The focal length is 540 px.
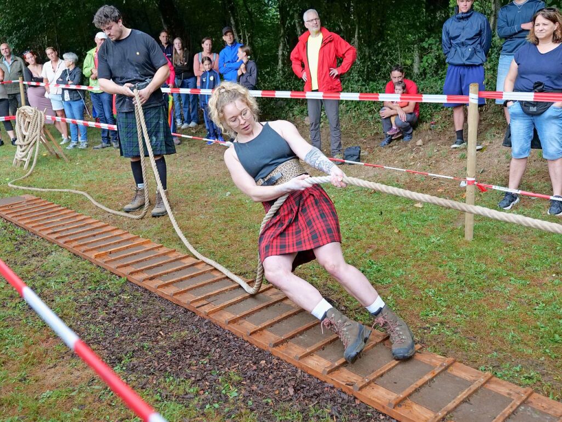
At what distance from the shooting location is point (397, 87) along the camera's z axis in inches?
306

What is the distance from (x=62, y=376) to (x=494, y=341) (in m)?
2.38

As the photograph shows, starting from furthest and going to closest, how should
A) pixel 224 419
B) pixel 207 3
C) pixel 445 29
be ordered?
pixel 207 3, pixel 445 29, pixel 224 419

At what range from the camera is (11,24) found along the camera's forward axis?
13723 millimetres

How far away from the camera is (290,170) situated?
325 centimetres

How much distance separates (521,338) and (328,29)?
26.5 feet

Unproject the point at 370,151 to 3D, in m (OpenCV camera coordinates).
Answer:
(1.33, -0.88, 8.06)

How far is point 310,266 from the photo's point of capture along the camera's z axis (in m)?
4.17

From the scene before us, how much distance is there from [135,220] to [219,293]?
2114 millimetres

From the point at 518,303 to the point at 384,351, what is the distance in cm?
104

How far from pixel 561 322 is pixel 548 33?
2.62 m

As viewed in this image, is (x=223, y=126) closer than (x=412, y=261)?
Yes

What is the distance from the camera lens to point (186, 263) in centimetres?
436

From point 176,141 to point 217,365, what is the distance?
722 centimetres

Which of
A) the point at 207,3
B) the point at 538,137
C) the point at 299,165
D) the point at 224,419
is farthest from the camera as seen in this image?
the point at 207,3

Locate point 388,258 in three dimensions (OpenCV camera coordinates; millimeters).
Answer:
(835, 366, 4192)

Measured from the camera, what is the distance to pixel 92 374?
288 centimetres

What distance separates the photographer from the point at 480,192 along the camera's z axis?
18.0 feet

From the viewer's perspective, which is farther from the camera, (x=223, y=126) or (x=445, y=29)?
(x=445, y=29)

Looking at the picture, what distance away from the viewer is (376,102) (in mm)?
9251

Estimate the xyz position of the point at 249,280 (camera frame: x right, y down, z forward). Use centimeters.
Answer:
(-23, 51, 395)

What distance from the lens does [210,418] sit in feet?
8.28
